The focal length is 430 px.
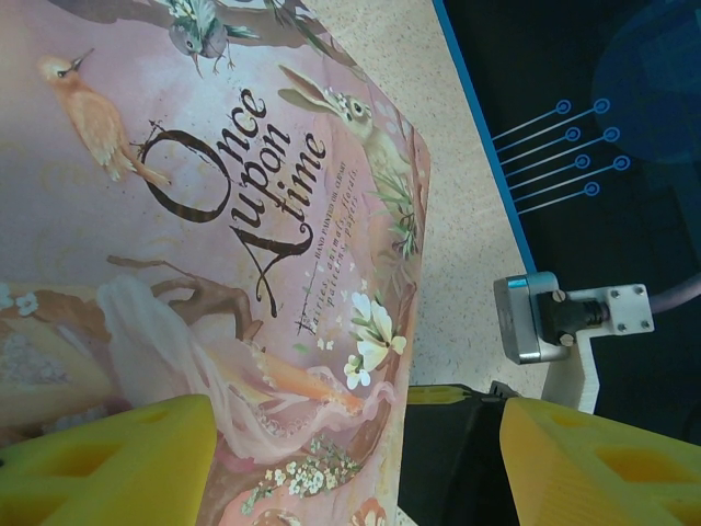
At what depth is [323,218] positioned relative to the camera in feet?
0.512

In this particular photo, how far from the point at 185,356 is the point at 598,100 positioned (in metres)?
0.581

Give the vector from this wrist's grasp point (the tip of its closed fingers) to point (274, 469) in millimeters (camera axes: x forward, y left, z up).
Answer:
(25, 22, -24)

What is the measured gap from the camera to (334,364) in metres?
0.144

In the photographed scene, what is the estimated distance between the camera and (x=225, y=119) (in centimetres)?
13.4

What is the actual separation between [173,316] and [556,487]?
0.089m

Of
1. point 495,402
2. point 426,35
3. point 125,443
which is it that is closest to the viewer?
point 125,443

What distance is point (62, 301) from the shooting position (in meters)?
0.089

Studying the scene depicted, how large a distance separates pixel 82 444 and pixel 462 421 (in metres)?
0.151

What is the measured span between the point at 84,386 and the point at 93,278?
2.3 cm

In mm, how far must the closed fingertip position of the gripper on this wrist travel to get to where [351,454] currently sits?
55

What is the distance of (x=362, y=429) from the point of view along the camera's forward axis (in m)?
0.146

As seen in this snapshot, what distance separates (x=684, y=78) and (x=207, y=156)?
56.0 centimetres

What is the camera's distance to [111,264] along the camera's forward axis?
0.098 meters

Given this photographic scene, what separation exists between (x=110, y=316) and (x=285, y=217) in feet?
0.207

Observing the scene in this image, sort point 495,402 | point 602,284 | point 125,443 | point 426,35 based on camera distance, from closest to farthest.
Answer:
1. point 125,443
2. point 495,402
3. point 426,35
4. point 602,284

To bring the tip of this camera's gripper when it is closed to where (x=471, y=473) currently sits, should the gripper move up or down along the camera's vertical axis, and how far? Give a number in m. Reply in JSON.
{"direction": "down", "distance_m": 0.056}

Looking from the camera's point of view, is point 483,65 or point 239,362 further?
point 483,65

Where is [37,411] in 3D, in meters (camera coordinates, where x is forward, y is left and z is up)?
(0.079, 0.059, -0.028)

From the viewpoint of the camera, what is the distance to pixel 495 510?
6.92 inches

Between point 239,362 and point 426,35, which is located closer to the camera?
point 239,362

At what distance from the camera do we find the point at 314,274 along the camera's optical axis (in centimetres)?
14.7

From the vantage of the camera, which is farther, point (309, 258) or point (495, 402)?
point (495, 402)

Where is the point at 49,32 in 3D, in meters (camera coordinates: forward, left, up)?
(0.100, 0.071, 0.055)

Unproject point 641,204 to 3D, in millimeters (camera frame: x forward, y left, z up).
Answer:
(511, -352, 70)

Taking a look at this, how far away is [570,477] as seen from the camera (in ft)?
0.213

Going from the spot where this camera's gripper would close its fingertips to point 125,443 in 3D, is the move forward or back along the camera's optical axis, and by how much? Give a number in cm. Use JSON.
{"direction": "back", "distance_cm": 2.4}
